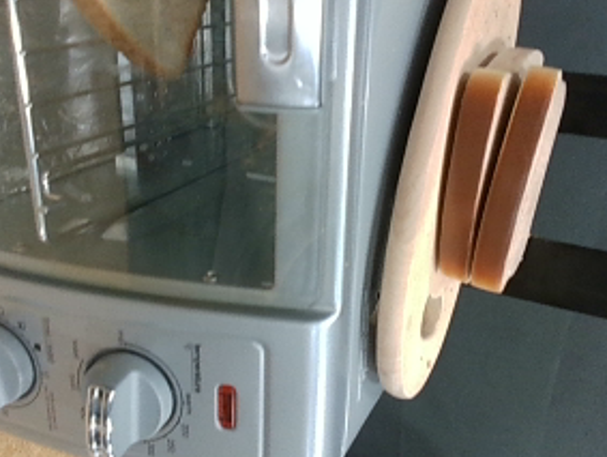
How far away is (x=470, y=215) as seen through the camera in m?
0.244

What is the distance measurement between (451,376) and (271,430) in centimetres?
36.5

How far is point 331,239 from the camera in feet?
0.724

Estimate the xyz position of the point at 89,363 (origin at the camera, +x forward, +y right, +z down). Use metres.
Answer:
(0.254, -0.082, 0.052)

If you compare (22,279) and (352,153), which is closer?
(352,153)

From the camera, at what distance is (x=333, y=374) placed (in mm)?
242

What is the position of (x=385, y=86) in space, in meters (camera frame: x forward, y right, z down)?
(0.221, 0.028, -0.048)

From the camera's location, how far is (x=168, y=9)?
267 mm

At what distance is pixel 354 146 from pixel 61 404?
158 millimetres

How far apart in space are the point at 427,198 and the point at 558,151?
0.302 m

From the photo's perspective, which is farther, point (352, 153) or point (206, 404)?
point (206, 404)

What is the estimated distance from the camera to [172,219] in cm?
28.3

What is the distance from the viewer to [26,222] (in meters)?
0.264

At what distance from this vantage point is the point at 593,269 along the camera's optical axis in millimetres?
312

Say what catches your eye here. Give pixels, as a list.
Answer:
- wire rack (86, 127)

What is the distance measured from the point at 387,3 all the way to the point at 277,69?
0.244 feet

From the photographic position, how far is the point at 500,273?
0.810 feet

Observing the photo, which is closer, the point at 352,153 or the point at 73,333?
the point at 352,153
